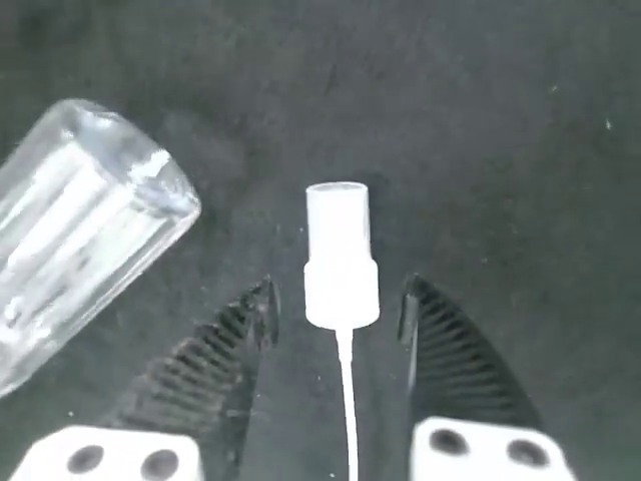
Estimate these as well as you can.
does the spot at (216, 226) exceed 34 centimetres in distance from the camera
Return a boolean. false
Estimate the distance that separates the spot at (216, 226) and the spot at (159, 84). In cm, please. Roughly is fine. 5
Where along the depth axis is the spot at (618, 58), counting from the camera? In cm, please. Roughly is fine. 14
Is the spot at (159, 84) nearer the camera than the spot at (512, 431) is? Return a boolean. false
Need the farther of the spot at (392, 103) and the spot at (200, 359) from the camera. spot at (392, 103)
